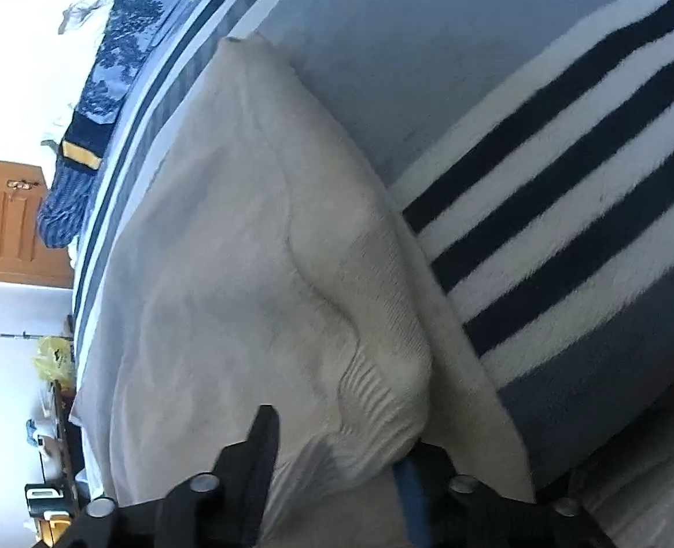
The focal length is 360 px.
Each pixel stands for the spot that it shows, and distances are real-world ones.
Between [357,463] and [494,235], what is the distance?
7.9 cm

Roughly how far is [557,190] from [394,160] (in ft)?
0.20

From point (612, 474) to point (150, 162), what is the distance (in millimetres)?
437

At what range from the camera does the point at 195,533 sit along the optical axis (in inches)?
2.14

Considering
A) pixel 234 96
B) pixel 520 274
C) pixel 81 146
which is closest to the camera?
pixel 520 274

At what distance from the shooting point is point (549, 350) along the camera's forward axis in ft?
0.27

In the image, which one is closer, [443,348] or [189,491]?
[189,491]

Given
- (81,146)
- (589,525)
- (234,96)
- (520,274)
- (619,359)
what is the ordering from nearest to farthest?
(589,525) → (619,359) → (520,274) → (234,96) → (81,146)

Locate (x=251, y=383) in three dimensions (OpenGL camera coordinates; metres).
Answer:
(-0.037, -0.047, -0.148)

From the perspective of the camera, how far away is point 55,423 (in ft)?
3.75

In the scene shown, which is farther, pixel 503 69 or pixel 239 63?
pixel 239 63

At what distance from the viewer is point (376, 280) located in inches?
4.31

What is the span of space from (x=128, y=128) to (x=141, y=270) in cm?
52.1

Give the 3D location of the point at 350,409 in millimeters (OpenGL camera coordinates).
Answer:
(4, -41, -103)

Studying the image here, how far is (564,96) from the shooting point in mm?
84

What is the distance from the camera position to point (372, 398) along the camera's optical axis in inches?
3.90

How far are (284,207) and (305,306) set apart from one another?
0.04m

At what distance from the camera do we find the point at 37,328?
1698mm

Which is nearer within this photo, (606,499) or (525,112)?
(606,499)

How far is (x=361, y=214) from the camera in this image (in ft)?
0.39

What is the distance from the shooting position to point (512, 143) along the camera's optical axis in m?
0.10

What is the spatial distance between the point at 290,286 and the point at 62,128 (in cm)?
138.9

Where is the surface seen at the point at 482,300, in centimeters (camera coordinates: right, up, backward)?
(4.2, -0.7, -9.8)
